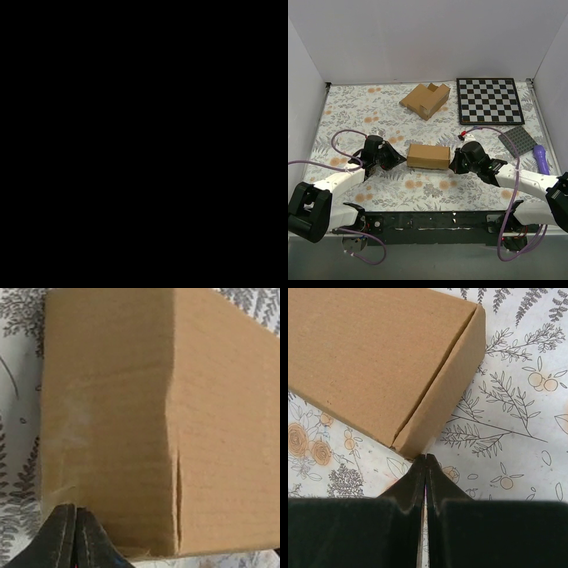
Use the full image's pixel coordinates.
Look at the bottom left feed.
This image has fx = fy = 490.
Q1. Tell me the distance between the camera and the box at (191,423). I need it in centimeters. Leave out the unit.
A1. 15.3

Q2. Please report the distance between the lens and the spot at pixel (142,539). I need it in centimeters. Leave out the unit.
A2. 14.3

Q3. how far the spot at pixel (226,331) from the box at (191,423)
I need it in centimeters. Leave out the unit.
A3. 4.1

